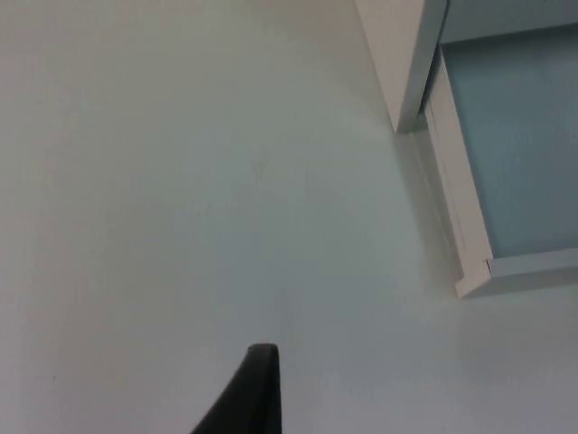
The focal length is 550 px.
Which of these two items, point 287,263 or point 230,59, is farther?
point 230,59

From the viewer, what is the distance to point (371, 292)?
1.305 feet

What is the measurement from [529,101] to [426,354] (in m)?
0.222

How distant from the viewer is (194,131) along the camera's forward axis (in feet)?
1.527

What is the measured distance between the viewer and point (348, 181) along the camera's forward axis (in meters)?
0.438

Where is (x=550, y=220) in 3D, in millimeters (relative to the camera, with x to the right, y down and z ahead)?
(192, -5, 415)

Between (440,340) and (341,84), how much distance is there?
231mm

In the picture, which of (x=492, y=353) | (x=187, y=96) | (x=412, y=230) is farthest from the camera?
(x=187, y=96)

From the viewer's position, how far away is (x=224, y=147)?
0.457 metres

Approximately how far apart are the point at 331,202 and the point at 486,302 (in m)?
0.134

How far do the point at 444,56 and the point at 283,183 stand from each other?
0.150 meters

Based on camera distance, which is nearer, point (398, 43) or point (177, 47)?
point (398, 43)

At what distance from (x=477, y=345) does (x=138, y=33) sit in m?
0.397

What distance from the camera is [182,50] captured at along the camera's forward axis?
504 millimetres

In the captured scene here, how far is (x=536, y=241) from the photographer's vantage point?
408 millimetres

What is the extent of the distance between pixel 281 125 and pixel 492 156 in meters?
0.172

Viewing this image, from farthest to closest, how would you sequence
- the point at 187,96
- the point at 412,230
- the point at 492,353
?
the point at 187,96 > the point at 412,230 > the point at 492,353

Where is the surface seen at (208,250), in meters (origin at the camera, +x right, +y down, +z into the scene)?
(-0.064, 0.017, 0.418)

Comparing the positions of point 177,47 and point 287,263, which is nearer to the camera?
point 287,263

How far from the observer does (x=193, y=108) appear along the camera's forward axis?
0.475 m

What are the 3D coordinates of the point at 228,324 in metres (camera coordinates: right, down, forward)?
(-0.046, 0.069, 0.392)

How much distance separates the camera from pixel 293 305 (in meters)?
0.396

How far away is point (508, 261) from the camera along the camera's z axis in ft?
1.124
